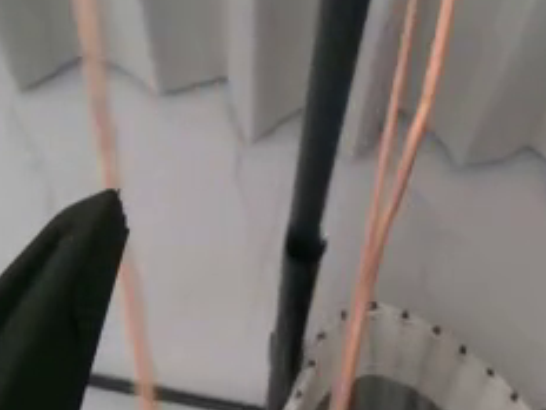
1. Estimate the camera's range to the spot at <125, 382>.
Around 1.16 m
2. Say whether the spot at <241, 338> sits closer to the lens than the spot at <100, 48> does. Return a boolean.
True
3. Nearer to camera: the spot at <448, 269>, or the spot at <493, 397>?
The spot at <493, 397>
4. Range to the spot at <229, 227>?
Around 1.30 m
